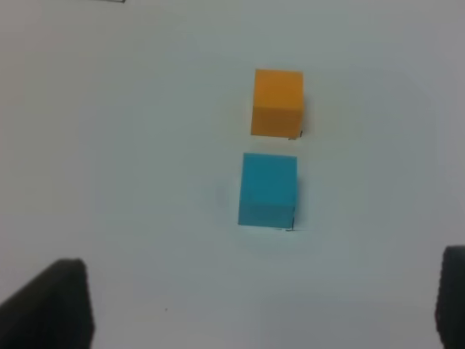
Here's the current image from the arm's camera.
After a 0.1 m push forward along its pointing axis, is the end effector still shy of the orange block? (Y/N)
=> Y
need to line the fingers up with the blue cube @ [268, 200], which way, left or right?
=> right
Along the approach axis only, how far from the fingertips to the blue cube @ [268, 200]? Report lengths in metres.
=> 0.221 m
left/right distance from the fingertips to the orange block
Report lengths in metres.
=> right 0.034 m
